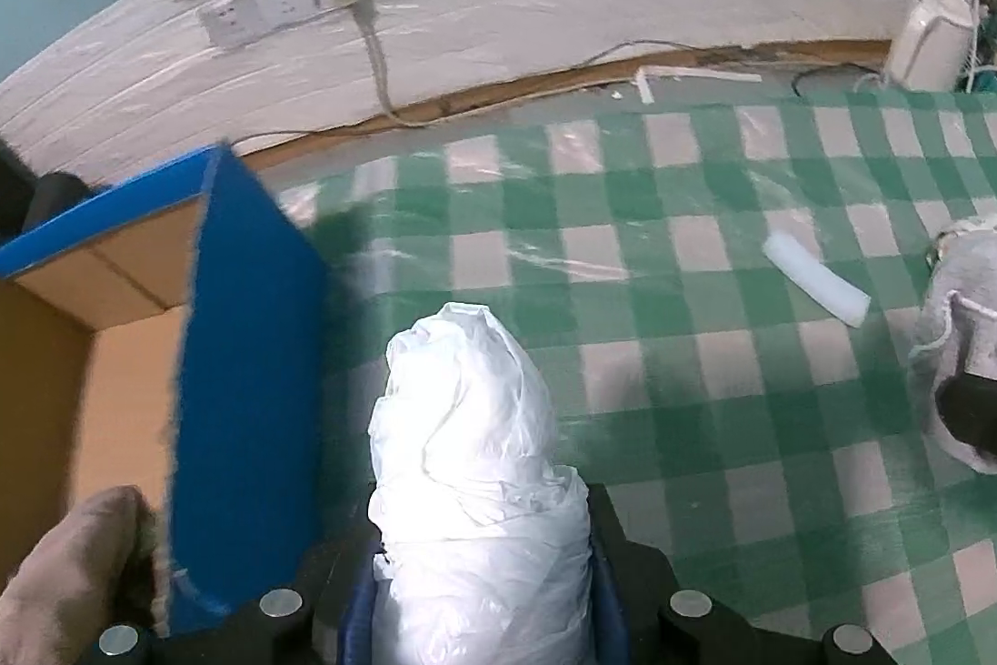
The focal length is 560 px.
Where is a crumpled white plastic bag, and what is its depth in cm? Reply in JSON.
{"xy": [476, 496], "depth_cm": 9.5}
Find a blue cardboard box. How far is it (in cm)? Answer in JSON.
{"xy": [249, 377], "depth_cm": 21.4}
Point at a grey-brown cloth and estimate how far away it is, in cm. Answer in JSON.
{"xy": [58, 605], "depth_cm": 16.8}
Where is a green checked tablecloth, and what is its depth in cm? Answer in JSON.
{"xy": [712, 287], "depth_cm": 27.6}
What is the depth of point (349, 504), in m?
0.251
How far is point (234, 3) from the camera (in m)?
0.633
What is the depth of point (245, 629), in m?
0.071
